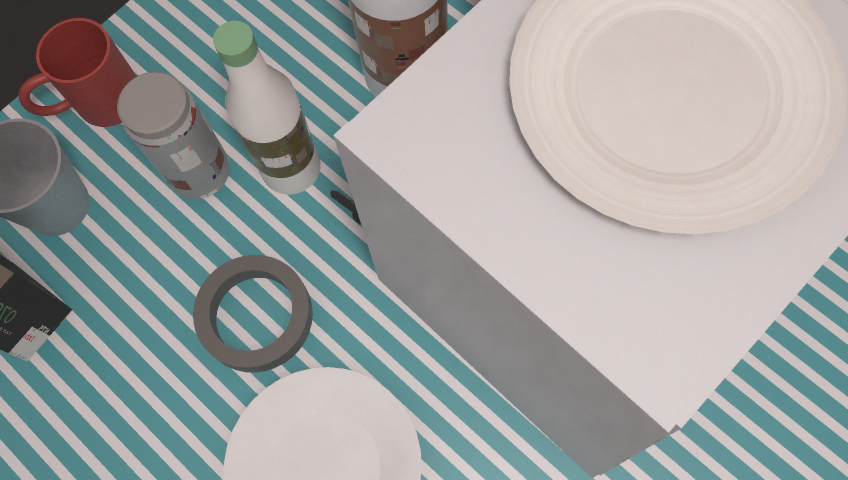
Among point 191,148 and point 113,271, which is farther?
point 113,271

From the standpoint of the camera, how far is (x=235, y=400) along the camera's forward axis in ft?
2.606

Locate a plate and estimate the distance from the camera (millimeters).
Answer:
[679, 106], 535 millimeters

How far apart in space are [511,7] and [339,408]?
392 mm

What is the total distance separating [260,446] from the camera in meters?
0.770

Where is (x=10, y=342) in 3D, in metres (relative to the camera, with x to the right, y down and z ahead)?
(-0.365, 0.091, 0.774)

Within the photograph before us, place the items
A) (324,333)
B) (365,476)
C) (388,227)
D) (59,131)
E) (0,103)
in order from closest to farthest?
(388,227), (365,476), (324,333), (59,131), (0,103)

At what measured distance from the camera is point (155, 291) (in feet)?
2.733

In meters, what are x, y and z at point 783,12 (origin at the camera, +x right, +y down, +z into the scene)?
(0.223, -0.141, 0.543)

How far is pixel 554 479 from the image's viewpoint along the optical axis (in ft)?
2.489

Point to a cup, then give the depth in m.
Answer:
(32, 175), 0.859 m

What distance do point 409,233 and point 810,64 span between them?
27.0 cm

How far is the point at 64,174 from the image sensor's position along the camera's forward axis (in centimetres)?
78.7

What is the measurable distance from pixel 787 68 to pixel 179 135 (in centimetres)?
48.0

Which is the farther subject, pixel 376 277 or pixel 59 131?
pixel 59 131

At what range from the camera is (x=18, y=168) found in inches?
33.11

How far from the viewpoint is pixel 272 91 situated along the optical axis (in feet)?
2.329

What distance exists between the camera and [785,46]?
1.766 ft

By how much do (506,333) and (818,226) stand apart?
0.670 ft
